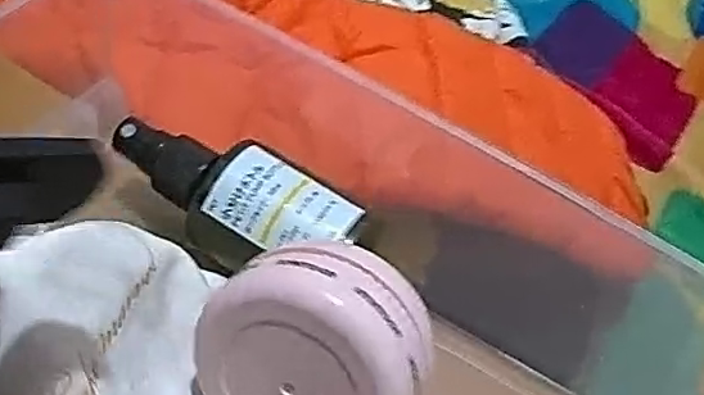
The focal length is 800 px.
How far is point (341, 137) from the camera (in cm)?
24.5
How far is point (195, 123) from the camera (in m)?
0.268
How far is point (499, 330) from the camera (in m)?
0.264
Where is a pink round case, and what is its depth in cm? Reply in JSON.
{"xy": [316, 345], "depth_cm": 18.7}
